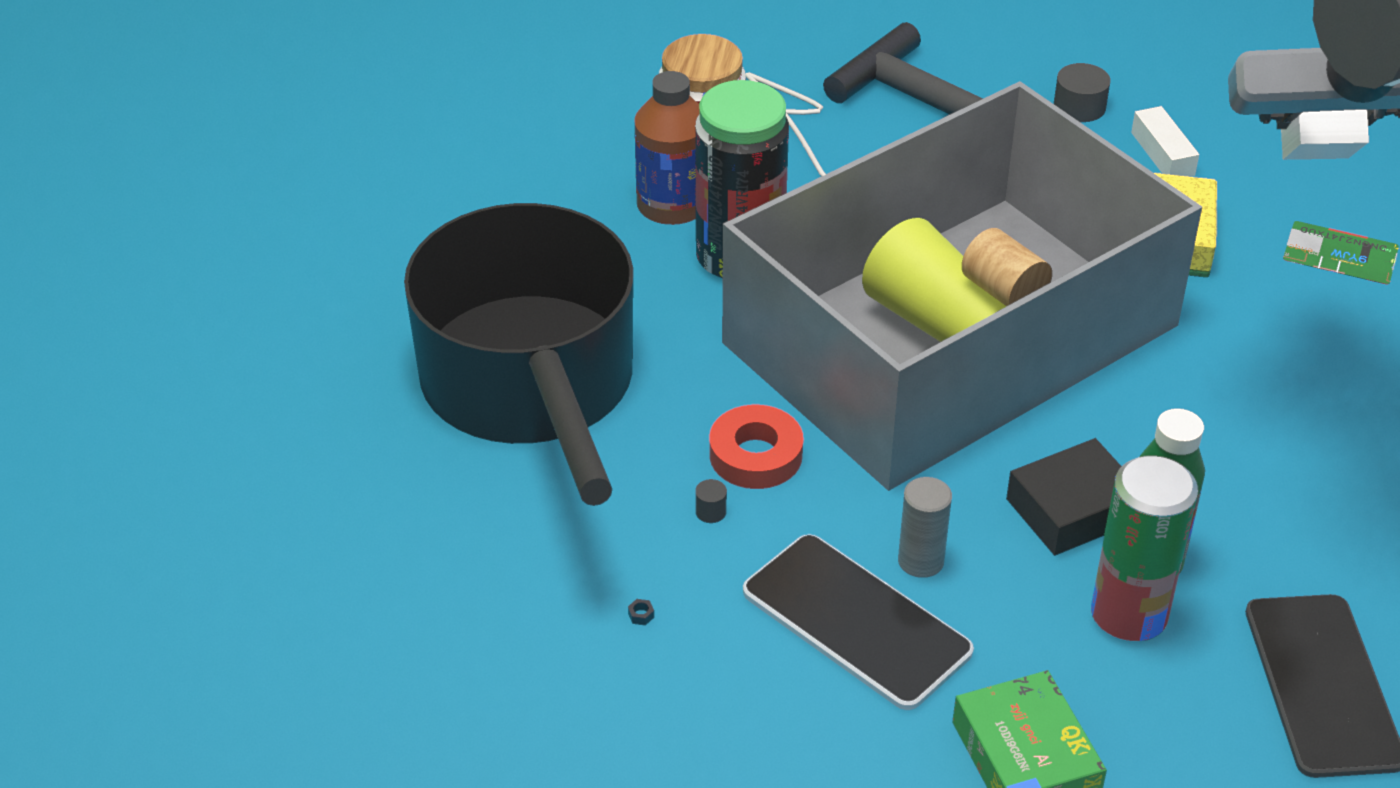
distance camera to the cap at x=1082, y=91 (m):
1.88
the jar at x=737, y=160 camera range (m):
1.66
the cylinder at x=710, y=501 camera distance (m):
1.54
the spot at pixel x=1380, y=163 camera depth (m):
1.86
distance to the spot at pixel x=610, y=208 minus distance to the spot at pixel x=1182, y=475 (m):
0.41
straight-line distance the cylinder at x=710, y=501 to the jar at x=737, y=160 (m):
0.28
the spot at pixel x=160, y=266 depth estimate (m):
1.76
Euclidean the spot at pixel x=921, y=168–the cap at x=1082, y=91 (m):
0.24
